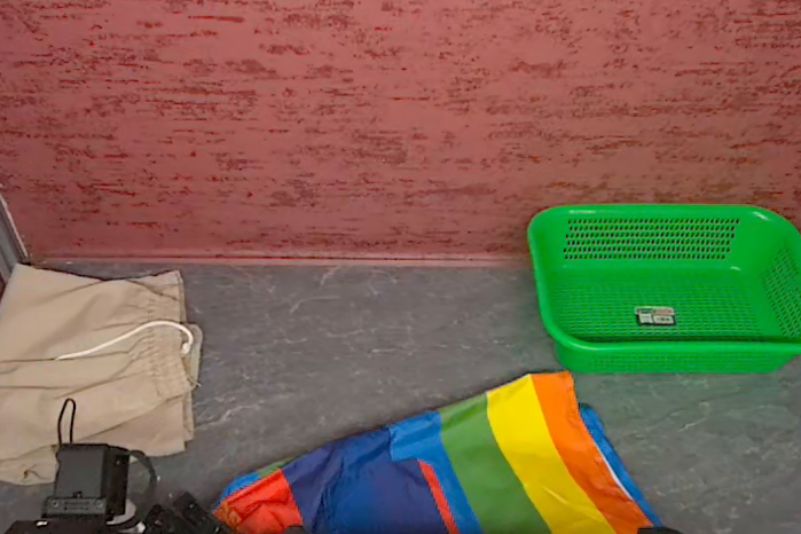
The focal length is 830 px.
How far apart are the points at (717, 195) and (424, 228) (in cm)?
42.0
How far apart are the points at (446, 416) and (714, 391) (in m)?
0.376
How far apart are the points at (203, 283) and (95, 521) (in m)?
0.608
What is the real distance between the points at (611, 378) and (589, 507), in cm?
22.1
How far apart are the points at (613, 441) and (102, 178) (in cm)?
77.2
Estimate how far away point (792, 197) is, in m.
1.188
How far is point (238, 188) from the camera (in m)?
1.170
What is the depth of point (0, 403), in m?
1.050
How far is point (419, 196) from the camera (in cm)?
117.4
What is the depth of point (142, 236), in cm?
123.5
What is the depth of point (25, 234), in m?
1.242
